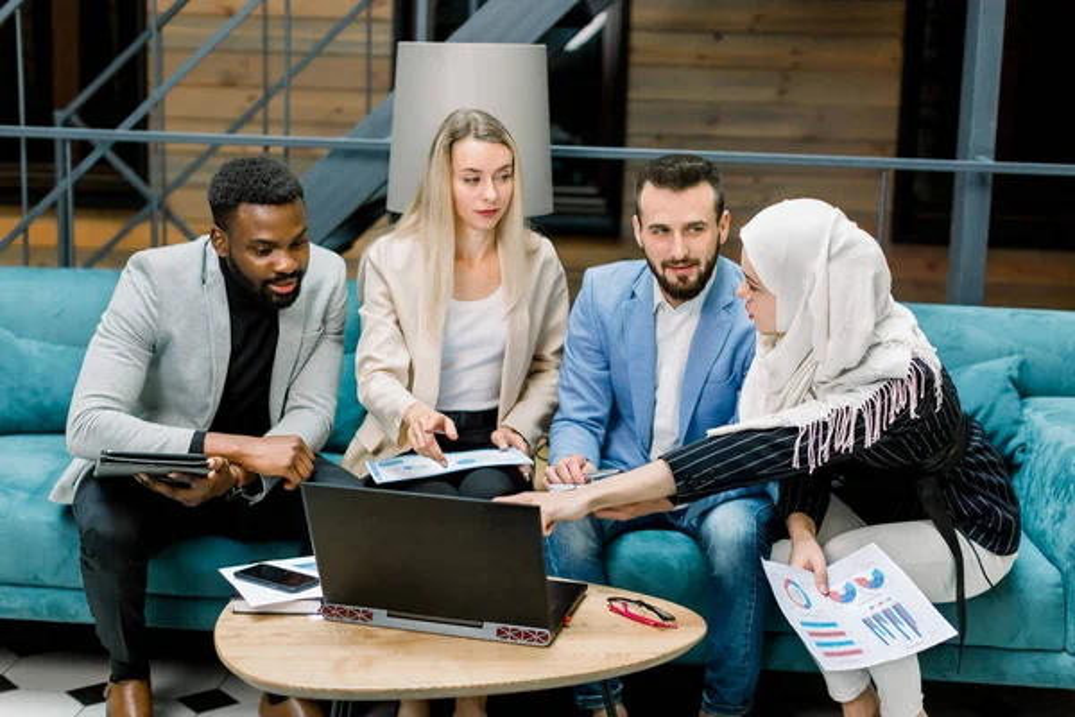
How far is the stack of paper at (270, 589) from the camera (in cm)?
224.4
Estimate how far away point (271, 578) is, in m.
2.32
